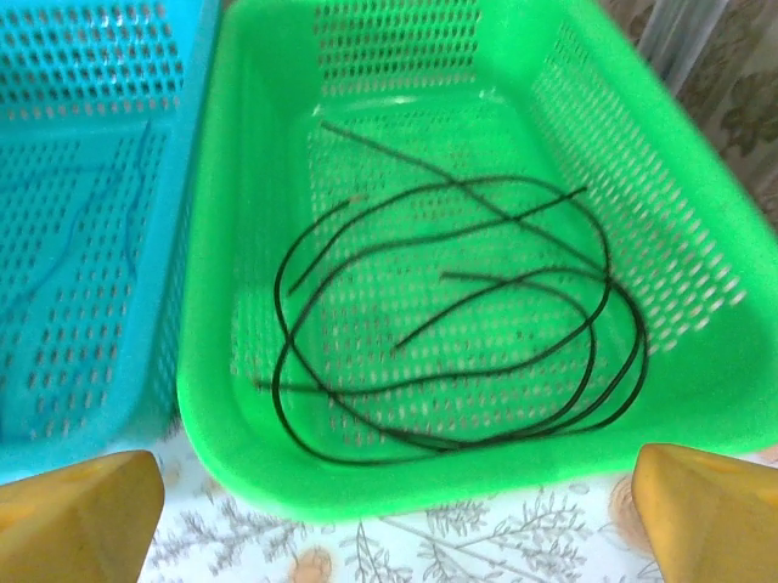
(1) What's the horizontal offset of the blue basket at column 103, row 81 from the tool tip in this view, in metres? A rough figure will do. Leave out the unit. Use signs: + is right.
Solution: -0.23
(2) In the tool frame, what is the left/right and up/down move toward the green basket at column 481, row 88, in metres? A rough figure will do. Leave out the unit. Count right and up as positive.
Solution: 0.08, 0.06
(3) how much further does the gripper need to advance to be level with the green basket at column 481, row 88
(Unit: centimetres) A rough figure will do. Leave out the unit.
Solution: 38
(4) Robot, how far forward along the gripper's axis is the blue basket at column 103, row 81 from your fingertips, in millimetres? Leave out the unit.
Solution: 351
